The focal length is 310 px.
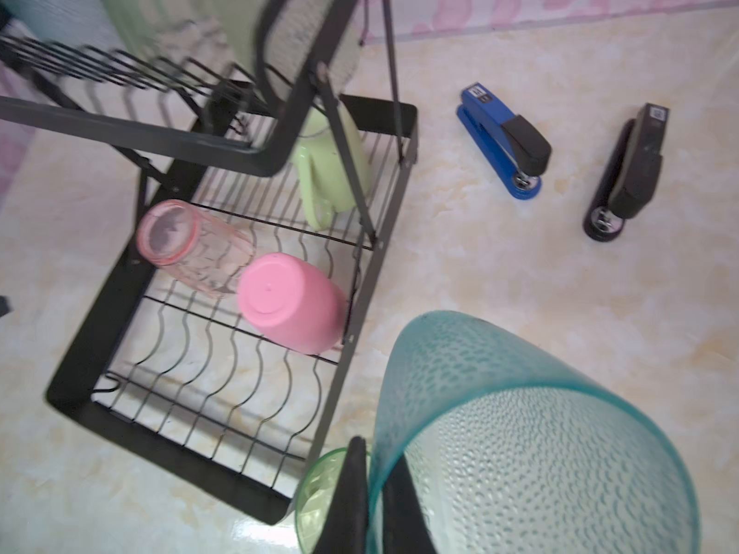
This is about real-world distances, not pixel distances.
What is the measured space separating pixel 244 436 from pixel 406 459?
303mm

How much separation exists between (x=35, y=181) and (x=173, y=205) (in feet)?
1.45

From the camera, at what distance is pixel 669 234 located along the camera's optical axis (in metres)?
0.33

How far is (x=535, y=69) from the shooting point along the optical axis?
419mm

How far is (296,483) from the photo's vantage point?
0.32 meters

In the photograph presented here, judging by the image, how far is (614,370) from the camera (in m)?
0.30

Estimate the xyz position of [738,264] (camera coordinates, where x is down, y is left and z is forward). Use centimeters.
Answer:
(-1.2, -36.9, 30.6)

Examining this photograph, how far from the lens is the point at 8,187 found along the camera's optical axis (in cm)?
59.5

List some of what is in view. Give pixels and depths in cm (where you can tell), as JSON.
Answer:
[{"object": "translucent blue cup", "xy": [530, 432]}, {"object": "blue stapler", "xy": [504, 143], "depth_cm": 35.1}, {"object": "black stapler", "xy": [626, 172], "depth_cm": 29.4}]

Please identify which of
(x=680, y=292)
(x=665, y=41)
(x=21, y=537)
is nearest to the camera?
(x=680, y=292)

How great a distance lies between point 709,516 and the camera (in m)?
0.26

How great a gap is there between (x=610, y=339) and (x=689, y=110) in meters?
0.28

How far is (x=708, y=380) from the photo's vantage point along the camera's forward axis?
283 millimetres

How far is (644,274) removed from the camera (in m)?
0.32

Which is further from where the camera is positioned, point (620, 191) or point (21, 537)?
point (21, 537)

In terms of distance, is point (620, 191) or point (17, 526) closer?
point (620, 191)

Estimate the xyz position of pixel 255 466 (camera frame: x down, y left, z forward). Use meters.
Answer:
(0.190, 0.122, 0.330)

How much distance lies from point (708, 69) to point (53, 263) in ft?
3.00
